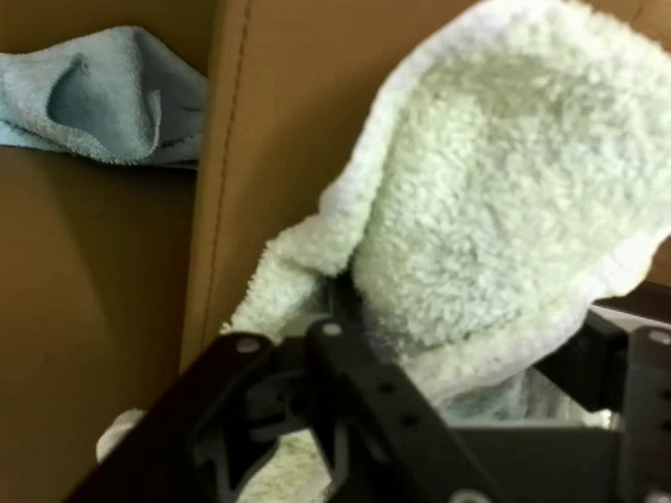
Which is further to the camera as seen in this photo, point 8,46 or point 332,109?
point 8,46

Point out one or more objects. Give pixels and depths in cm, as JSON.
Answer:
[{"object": "pale green-white cloth", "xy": [530, 174], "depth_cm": 11.9}, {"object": "blue-grey cloth", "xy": [92, 98], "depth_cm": 36.2}]

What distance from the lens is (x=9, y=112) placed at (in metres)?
0.38

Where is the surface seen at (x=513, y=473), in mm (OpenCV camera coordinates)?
(27, 33, 84)

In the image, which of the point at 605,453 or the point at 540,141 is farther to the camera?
the point at 540,141

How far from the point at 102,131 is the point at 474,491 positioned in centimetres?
35.5

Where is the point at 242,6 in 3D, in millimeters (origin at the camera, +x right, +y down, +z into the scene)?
(-21, -54, 122)

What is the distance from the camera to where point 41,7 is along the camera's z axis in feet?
1.25

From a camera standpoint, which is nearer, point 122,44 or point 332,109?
point 332,109

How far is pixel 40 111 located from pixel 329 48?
28.4 cm

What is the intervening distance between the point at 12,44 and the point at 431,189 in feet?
1.32

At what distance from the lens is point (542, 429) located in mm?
93

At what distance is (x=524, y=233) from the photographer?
0.402ft

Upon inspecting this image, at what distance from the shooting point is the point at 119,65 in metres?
0.36

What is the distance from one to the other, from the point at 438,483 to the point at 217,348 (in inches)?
2.35

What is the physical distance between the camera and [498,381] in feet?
0.43

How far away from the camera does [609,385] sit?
0.403 ft

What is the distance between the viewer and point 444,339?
0.13 m
